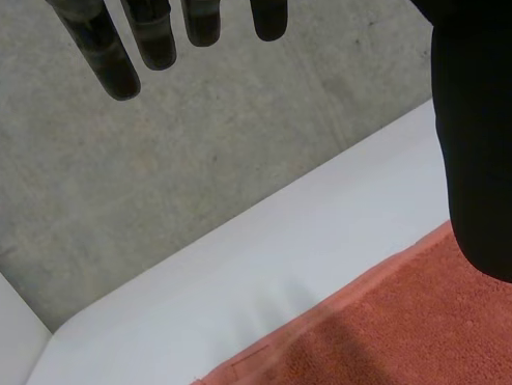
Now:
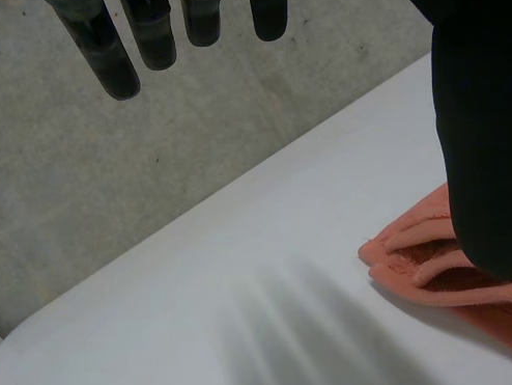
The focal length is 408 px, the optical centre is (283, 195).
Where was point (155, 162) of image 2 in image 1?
[213, 160]
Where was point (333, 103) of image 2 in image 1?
[394, 108]
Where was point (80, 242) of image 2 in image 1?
[132, 238]
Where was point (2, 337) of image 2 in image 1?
[52, 332]
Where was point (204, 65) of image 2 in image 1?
[267, 64]
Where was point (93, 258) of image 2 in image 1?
[144, 256]
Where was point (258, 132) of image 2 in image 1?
[317, 135]
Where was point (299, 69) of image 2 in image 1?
[361, 71]
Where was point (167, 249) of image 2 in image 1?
[226, 249]
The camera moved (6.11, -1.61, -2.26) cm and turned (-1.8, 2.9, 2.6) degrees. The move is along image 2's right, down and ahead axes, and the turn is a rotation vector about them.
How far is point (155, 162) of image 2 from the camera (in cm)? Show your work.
Same point in image 1: (213, 160)
Lens distortion: small
Without the rotation = (213, 160) rotated by (1.8, -2.9, -2.6) degrees = (189, 150)
Parallax in x = 189 - 155 = 34 px
Pixels from centre = 189 - 283 = -94 px
Depth = (focal length * move right - pixels from centre * move ahead) / parallax = (408 * 6.11 - (-94) * (-2.26)) / 34 = (2492.88 - 212.44) / 34 = 2280.44 / 34 = 67.1 cm
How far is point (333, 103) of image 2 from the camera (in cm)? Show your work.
Same point in image 1: (394, 108)
Lens distortion: small
Without the rotation = (394, 108) rotated by (1.8, -2.9, -2.6) degrees = (369, 91)
Parallax in x = 369 - 333 = 36 px
Pixels from centre = 369 - 283 = 86 px
Depth = (focal length * move right - pixels from centre * move ahead) / parallax = (408 * 6.11 - 86 * (-2.26)) / 36 = (2492.88 - (-194.36)) / 36 = 2687.24 / 36 = 74.6 cm
